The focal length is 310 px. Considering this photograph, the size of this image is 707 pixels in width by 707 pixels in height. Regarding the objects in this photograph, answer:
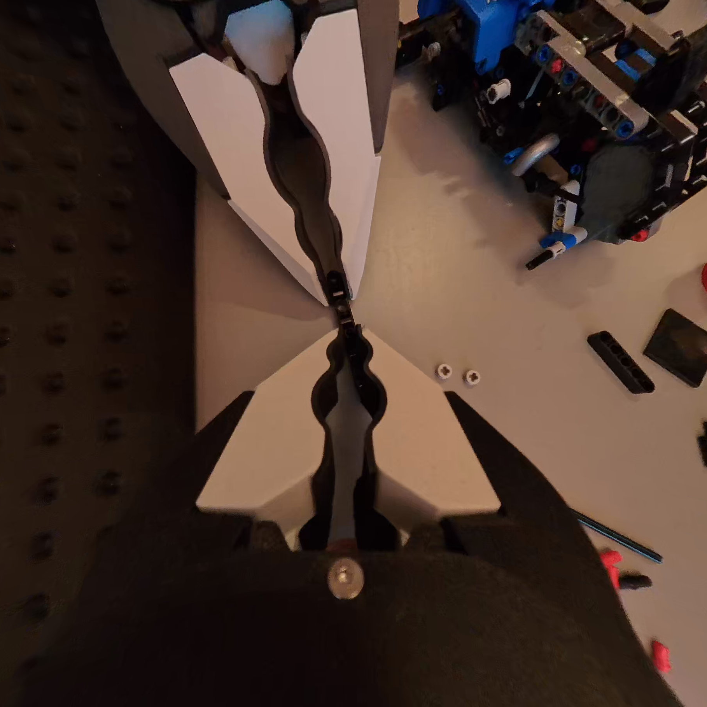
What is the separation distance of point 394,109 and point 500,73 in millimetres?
59

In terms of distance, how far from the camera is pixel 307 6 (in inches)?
4.10

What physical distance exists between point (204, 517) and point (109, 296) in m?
0.129

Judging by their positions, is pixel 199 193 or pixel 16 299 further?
pixel 199 193

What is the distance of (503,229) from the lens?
0.186 m

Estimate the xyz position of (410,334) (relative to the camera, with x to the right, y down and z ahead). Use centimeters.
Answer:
(3.0, -1.0, 17.0)

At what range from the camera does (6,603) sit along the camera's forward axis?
0.377 feet

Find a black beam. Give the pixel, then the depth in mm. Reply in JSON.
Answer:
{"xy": [620, 361], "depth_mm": 168}

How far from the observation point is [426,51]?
0.188 m

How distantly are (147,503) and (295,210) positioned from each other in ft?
0.377

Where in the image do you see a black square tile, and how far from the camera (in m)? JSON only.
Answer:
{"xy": [681, 347], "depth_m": 0.175}

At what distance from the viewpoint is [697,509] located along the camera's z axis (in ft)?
0.527

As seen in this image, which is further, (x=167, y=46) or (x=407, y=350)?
(x=407, y=350)

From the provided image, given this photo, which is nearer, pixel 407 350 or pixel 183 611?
pixel 183 611

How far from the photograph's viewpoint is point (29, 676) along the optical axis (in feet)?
0.363

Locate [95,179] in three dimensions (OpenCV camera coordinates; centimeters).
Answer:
(-12.5, -8.4, 15.2)

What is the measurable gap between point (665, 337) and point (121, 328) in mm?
280

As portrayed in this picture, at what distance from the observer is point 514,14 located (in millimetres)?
147

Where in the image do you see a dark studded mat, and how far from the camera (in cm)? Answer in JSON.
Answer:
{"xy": [57, 311], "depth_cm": 13.8}

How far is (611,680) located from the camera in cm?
3.9
